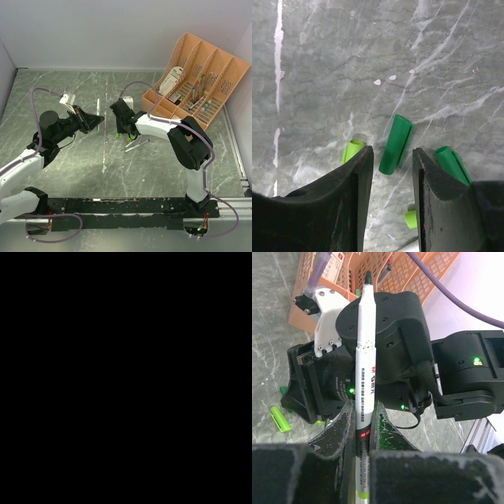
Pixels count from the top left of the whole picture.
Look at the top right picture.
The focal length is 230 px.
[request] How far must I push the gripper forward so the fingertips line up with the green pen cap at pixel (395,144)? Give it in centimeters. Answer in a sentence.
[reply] The axial distance from the jaws to the green pen cap at pixel (395,144) is 0.9 centimeters.
